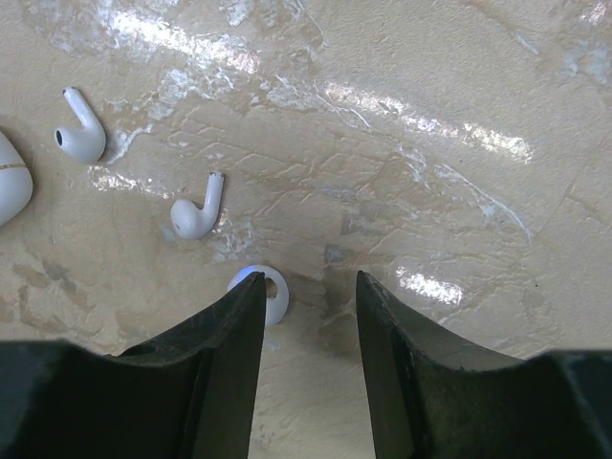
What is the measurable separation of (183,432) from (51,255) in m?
0.157

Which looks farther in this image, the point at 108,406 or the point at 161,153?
the point at 161,153

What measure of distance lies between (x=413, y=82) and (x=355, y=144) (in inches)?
1.30

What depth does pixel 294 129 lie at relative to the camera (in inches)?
6.15

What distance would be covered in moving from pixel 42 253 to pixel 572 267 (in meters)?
0.241

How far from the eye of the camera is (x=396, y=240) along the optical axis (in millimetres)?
163

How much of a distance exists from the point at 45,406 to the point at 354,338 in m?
0.151

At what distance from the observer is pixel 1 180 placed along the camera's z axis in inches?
5.99

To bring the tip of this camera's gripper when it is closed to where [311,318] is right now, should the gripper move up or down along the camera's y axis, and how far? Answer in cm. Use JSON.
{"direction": "down", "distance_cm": 2.1}

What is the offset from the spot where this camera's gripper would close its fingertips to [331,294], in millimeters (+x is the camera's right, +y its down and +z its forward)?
(9, 9, 21)

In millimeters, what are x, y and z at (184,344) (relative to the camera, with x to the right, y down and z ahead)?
(-27, 23, 77)

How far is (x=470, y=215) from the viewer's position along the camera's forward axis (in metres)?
0.158

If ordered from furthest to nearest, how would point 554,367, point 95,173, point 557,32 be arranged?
1. point 95,173
2. point 557,32
3. point 554,367

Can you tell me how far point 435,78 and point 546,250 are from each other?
8.6 centimetres

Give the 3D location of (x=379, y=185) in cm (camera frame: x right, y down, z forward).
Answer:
(2.8, -2.1, 15.8)

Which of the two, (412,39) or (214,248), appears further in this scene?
(214,248)

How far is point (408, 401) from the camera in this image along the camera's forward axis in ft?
0.219

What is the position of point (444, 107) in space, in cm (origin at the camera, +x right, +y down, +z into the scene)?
(5.2, -5.1, 15.0)

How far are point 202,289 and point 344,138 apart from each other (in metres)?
0.094

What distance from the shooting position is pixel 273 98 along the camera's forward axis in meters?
0.154

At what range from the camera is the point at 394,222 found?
0.161 m

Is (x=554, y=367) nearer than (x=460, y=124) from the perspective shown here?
Yes

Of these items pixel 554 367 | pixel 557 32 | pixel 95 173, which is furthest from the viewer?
pixel 95 173

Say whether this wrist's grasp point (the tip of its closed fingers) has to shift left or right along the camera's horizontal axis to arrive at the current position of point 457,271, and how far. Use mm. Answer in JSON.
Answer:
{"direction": "right", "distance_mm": 64}

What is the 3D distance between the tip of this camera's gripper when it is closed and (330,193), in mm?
38

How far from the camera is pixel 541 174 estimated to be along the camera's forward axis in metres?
0.152

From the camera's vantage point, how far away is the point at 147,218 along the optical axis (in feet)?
0.556
